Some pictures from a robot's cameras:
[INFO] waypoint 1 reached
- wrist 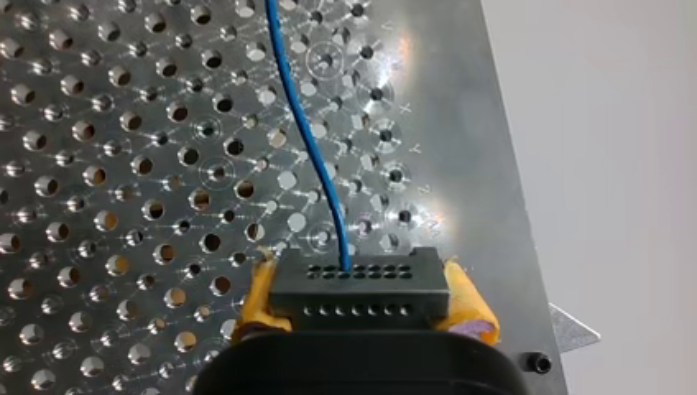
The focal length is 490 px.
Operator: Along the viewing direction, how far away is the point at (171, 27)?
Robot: ~22.1 centimetres.
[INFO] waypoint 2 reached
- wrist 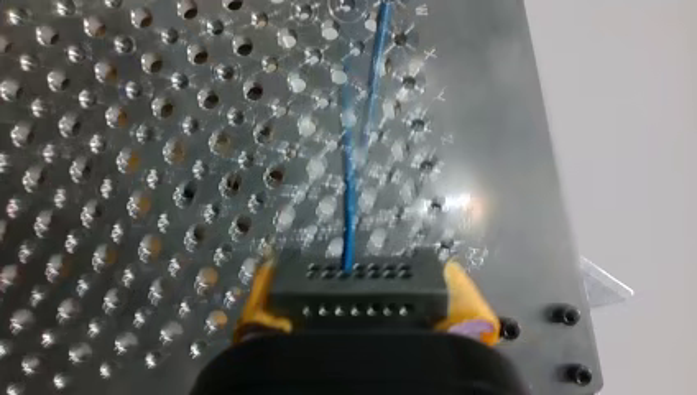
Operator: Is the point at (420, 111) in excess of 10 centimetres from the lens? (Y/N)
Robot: Y.
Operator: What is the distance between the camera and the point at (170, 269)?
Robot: ~22.1 centimetres.
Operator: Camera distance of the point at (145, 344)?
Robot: ~22.1 centimetres.
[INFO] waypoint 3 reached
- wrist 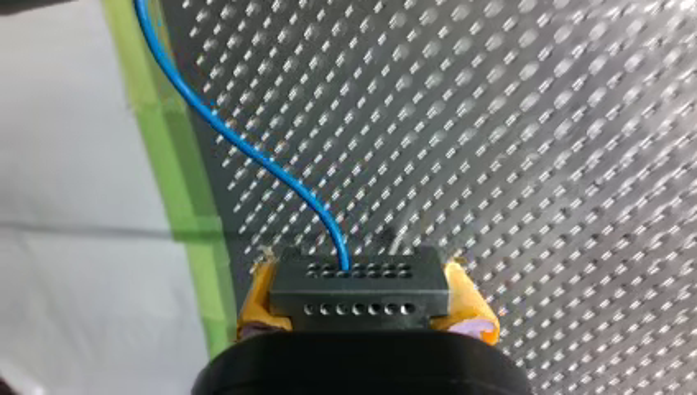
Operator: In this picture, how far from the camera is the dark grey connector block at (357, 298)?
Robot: ~11.0 centimetres.
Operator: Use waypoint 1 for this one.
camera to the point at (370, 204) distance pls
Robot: ~23.4 centimetres.
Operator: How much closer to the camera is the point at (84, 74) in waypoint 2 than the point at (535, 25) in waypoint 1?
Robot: 4.3 centimetres.
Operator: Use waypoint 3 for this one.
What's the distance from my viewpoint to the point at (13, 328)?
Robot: ~58.1 centimetres.
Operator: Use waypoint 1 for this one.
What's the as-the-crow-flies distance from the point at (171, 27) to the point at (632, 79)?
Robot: ~23.8 centimetres.
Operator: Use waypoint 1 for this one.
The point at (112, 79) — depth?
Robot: ~21.7 centimetres.
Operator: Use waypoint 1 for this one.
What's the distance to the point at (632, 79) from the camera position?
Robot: ~27.0 centimetres.
